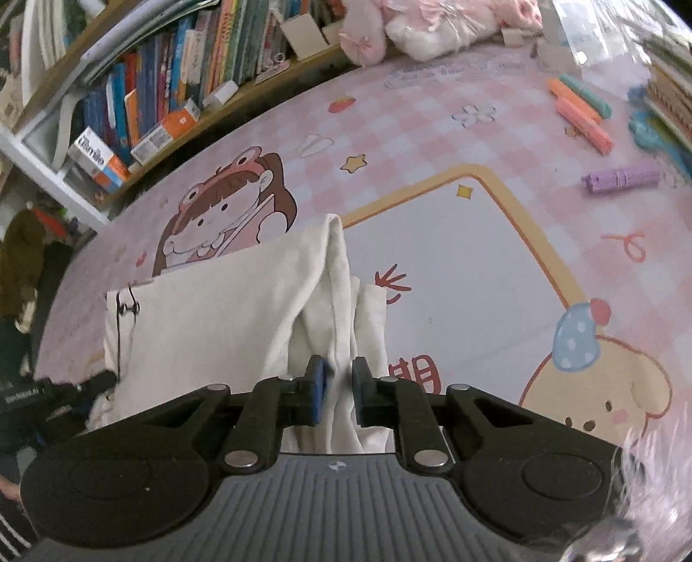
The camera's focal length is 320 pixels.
Prompt: Can you tell if the spot at pixel (463, 202) is closer to the camera than the spot at pixel (392, 31)? Write 1 for yes and 0 for no.
Response: 1

Prompt: I need to know: is the spot at pixel (100, 206) over 30 centimeters from the camera? Write 1 for yes and 0 for no.
Response: 1

Prompt: Can you see whether the spot at pixel (161, 35) or the spot at pixel (310, 218) is farther from the camera?
Response: spot at pixel (161, 35)

Prompt: How distant is the spot at pixel (161, 35) from the spot at pixel (100, 206)? (in cm) A rough figure will do. Leave out the unit.
Response: 38

Prompt: Measure the straight-line distance from the spot at pixel (310, 218) to the spot at pixel (392, 31). (in cm) A rough figure will do. Leave out the unit.
Response: 29

Prompt: Estimate the true distance between the spot at pixel (376, 399) and the spot at pixel (463, 202). (in cm) A rough figure will do. Leave out the unit.
Response: 17

